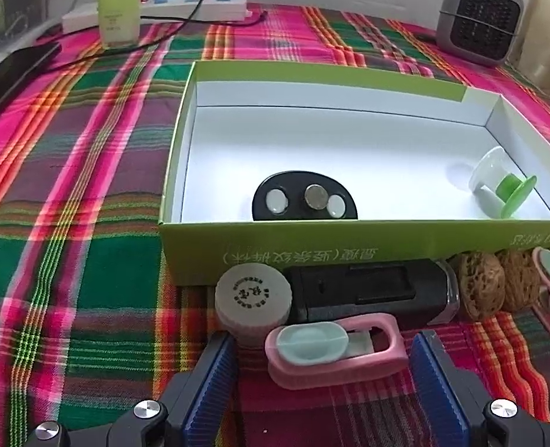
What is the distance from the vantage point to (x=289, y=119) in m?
0.236

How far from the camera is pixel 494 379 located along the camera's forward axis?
0.389 ft

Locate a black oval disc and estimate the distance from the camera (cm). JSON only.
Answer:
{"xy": [304, 198], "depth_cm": 14.5}

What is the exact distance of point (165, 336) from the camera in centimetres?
12.8

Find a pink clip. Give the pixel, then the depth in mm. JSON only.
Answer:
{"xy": [336, 355], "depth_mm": 106}

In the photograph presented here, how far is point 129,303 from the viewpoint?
0.136m

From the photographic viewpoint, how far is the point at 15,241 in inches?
5.95

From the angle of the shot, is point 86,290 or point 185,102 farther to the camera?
point 185,102

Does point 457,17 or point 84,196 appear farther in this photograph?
point 457,17

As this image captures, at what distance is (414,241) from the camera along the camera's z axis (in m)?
0.134

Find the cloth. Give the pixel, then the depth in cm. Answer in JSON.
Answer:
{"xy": [30, 292], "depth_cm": 13.4}

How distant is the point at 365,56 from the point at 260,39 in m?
0.111

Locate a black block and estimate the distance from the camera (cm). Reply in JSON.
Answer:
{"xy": [372, 295], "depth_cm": 12.3}

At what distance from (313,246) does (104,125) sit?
0.178 meters

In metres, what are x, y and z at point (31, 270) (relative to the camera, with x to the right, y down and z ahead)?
(-0.115, 0.019, 0.142)

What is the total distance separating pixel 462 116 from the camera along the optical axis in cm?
25.7

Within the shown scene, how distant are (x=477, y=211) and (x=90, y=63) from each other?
1.162 ft

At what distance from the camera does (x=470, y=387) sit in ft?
0.249

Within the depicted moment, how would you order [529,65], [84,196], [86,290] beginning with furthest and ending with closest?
[529,65]
[84,196]
[86,290]

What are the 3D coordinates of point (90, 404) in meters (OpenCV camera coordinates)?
(-0.068, 0.062, 0.106)

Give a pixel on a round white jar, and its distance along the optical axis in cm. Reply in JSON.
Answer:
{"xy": [254, 301], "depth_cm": 12.1}

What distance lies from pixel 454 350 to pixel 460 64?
421 millimetres
